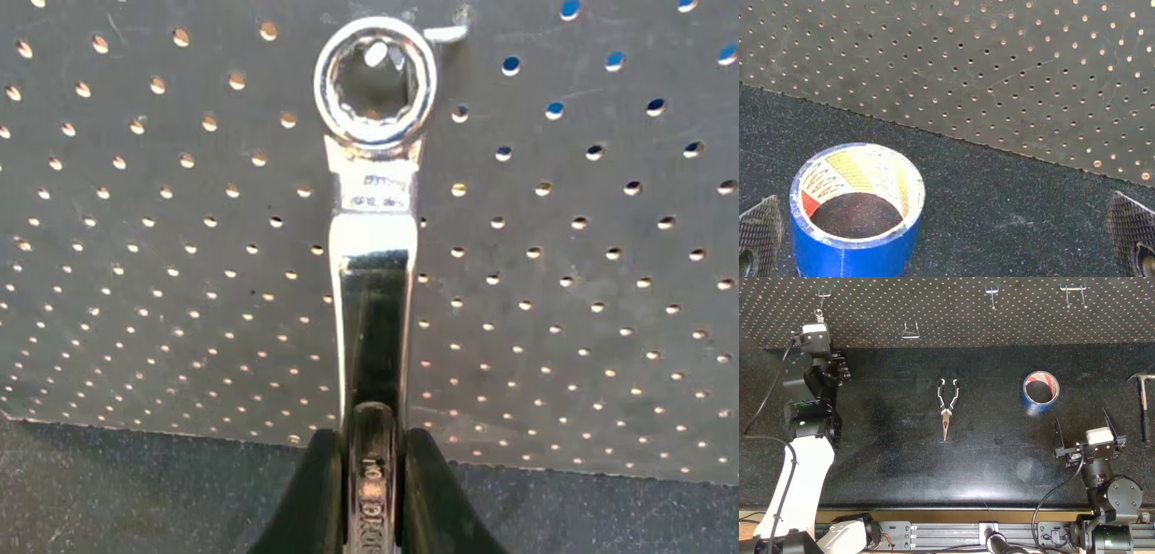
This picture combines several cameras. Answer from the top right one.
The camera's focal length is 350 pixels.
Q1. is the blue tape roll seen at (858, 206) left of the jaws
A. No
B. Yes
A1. B

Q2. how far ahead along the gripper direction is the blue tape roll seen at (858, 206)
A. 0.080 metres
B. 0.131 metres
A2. B

